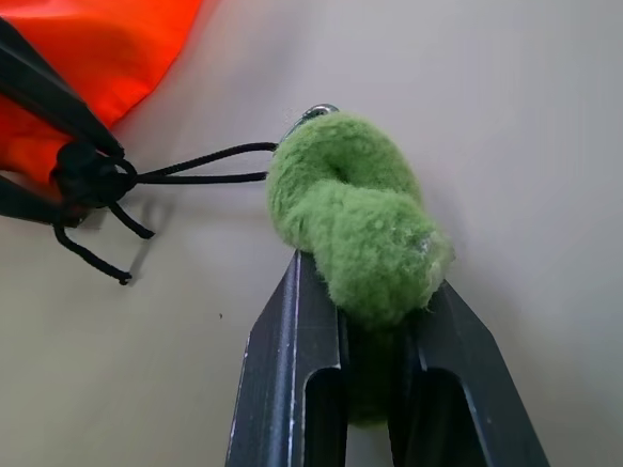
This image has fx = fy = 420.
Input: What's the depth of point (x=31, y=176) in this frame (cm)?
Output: Around 12.6 cm.
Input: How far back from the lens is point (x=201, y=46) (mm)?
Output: Around 175 mm.
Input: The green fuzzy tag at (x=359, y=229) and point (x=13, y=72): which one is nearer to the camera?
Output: The green fuzzy tag at (x=359, y=229).
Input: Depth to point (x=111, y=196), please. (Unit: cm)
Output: Around 12.8 cm.
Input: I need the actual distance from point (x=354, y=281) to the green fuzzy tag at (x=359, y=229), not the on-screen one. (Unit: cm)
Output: Around 0.8 cm.
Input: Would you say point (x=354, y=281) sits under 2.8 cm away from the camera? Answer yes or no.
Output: No.
